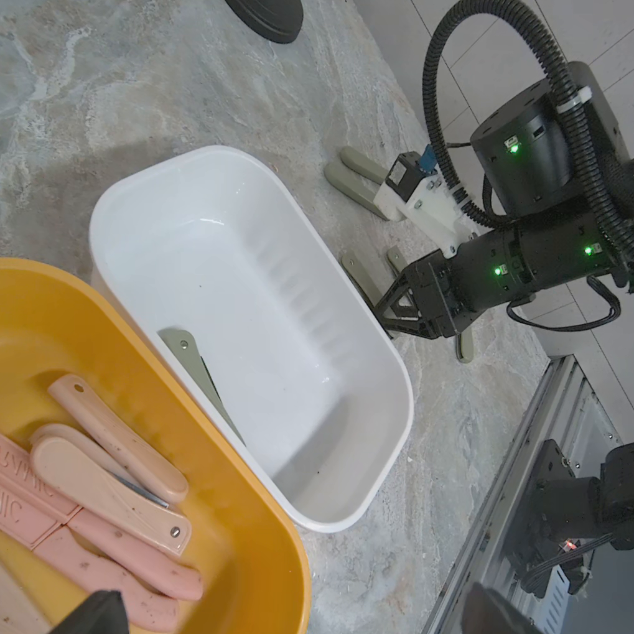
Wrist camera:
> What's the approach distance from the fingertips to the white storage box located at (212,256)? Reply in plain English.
26.8 cm forward.
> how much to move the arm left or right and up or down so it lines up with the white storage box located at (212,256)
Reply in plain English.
Just 7.0 cm left and 0.7 cm up.
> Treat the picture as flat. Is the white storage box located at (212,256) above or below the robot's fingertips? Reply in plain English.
The white storage box located at (212,256) appears above the robot's fingertips in the picture.
